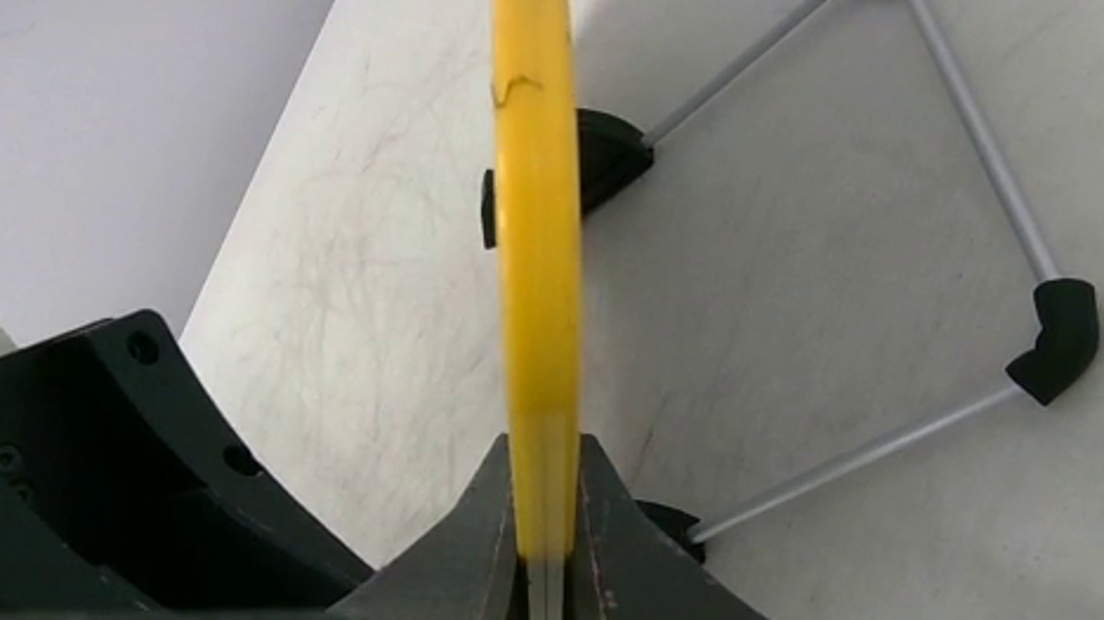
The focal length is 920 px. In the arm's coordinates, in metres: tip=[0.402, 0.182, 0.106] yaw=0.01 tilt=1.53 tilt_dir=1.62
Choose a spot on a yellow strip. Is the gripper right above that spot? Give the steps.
Yellow strip: at (534, 34)
Where the gripper would land: (877, 600)
Offset right in the picture ≈ 0.064 m, after correcting for the viewing angle (in raw pixels, the point is left of the landing spot)
Offset up in the picture ≈ -0.009 m, after correcting for the viewing angle (in raw pixels, the point is above the landing spot)
Picture right, in the arm's axes = (cos(yaw), sin(yaw)) = (cos(0.01), sin(0.01)) = (1.000, 0.010)
Picture up, in the arm's axes = (-sin(yaw), cos(yaw)) = (-0.010, 1.000)
Move = offset right · picture right + offset up · picture up = 0.064 · (1.000, 0.010) + (-0.009) · (-0.010, 1.000) = (0.064, -0.008) m
Goal = tip + move = (0.402, 0.182) + (0.064, -0.008) = (0.466, 0.174) m
Distance to move = √(0.064² + (-0.008)²) = 0.064 m
Lined up (within 0.02 m)? 0.064 ≥ 0.02, so no
